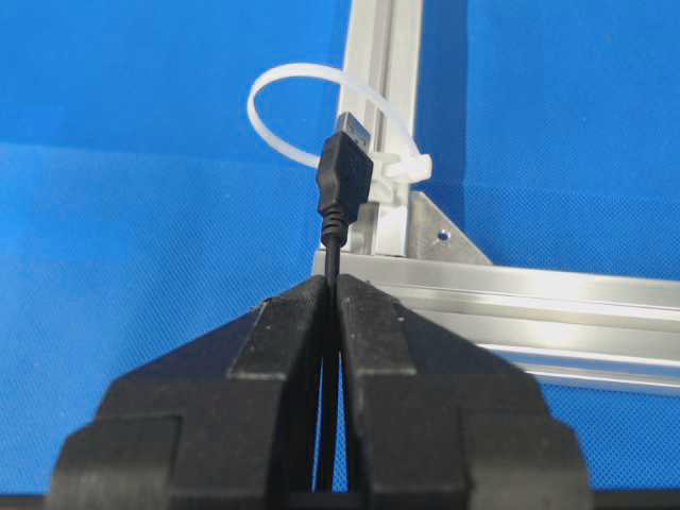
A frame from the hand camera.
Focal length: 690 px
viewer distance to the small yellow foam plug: no small yellow foam plug visible
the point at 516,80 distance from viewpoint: 300 mm
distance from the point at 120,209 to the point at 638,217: 200 mm
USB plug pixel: 346,169
